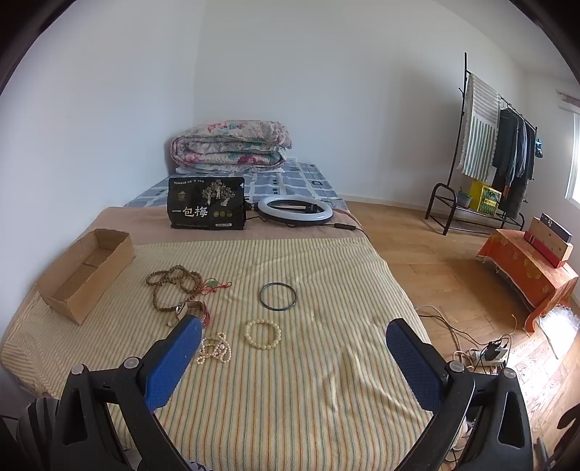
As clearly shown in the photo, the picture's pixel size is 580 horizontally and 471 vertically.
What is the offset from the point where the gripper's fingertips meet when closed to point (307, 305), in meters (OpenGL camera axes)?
(0.028, -0.063, -0.271)

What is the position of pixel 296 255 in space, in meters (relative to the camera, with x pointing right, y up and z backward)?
(0.011, -0.010, -0.528)

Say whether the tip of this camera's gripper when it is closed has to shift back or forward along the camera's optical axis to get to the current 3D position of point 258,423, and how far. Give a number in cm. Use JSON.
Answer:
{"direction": "forward", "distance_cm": 8.3}

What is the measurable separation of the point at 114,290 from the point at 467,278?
1640mm

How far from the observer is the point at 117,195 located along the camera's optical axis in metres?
0.745

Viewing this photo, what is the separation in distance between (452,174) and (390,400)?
2046mm

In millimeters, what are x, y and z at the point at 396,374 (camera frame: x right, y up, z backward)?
(160, -189, -276)

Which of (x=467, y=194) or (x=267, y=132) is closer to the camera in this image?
(x=267, y=132)

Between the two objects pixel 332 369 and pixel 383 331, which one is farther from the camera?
pixel 383 331

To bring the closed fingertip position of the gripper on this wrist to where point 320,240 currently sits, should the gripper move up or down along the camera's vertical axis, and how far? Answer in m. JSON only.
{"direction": "up", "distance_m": 0.066}

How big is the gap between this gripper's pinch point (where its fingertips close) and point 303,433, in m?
0.202

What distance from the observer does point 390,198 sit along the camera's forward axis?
6.421ft

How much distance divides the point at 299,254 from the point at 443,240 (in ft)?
5.001

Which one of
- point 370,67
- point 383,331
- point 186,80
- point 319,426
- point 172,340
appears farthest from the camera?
point 370,67

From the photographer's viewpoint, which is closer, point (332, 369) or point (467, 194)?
point (332, 369)

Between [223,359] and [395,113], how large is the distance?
2084mm

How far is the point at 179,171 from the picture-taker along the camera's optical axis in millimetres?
1228

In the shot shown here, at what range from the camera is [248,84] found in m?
1.357

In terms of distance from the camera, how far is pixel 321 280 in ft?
1.523

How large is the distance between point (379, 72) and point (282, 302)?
198.3 cm

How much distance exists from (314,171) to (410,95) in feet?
4.025

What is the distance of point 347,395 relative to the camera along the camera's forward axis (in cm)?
25.3

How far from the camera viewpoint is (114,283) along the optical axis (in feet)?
1.235

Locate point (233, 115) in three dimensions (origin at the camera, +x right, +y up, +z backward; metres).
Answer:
(-0.464, 1.081, -1.490)

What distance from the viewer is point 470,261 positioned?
1238 mm

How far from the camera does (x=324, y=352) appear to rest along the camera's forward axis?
31.3 cm

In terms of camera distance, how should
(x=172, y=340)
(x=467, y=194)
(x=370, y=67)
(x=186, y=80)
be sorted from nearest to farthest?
(x=172, y=340) < (x=186, y=80) < (x=370, y=67) < (x=467, y=194)
